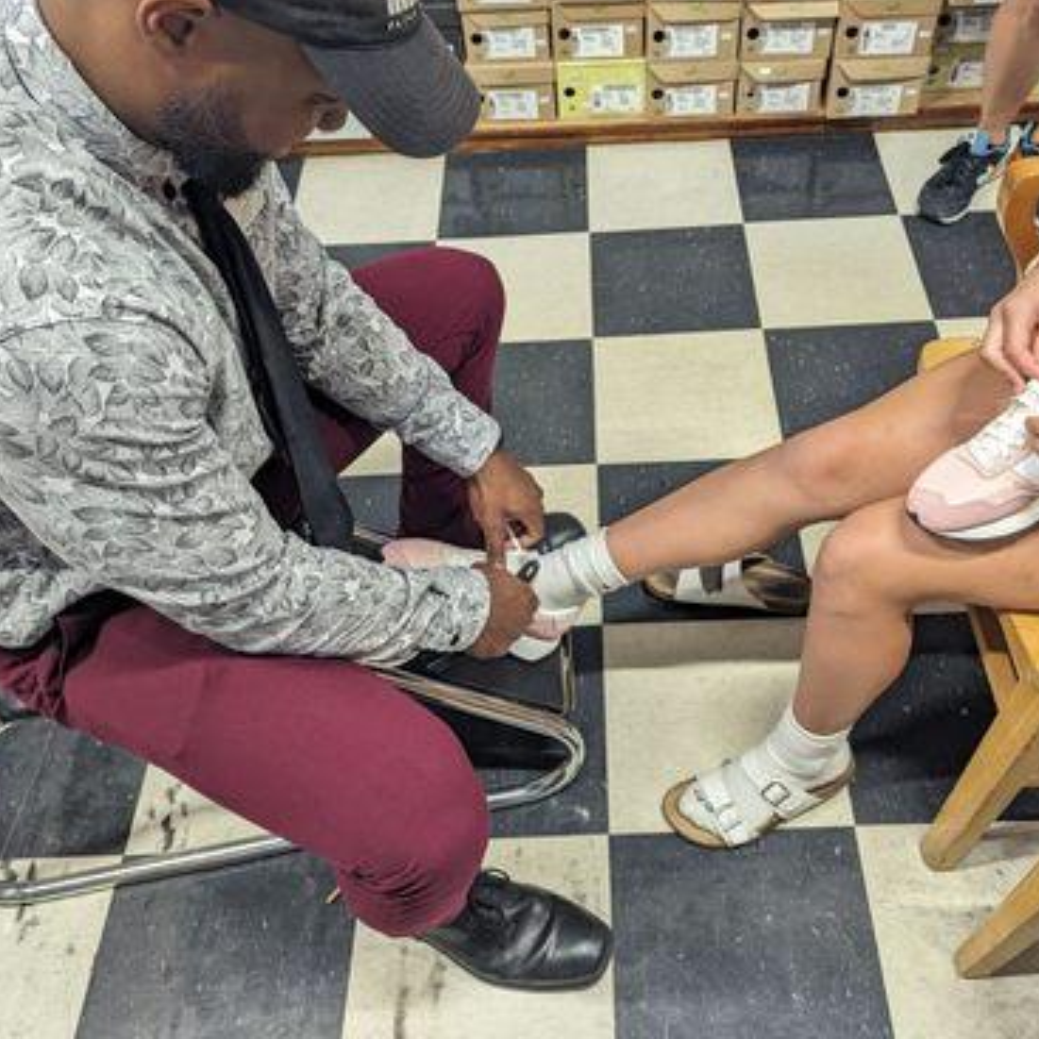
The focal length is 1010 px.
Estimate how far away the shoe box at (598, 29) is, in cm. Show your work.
Endpoints: (552, 32), (644, 31)
Physical span ≈ 18.1 cm
Apparent span = √((644 − 552)² + (32 − 31)²) = 92 px
Distance = focal length × physical span / apparent span = 1010 × 18.1 / 92 = 198.7 cm
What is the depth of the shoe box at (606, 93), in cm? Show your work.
Endpoints: (556, 90), (646, 86)
Physical span ≈ 18.9 cm
Apparent span = √((646 − 556)² + (90 − 86)²) = 90 px
Distance = focal length × physical span / apparent span = 1010 × 18.9 / 90 = 212.1 cm
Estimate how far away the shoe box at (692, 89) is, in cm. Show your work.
Endpoints: (647, 89), (736, 89)
Physical span ≈ 18.5 cm
Apparent span = 736 − 647 = 89 px
Distance = focal length × physical span / apparent span = 1010 × 18.5 / 89 = 209.9 cm
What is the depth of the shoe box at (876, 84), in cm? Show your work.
Endpoints: (827, 85), (926, 82)
Physical span ≈ 20.2 cm
Apparent span = √((926 − 827)² + (85 − 82)²) = 99 px
Distance = focal length × physical span / apparent span = 1010 × 20.2 / 99 = 206.1 cm
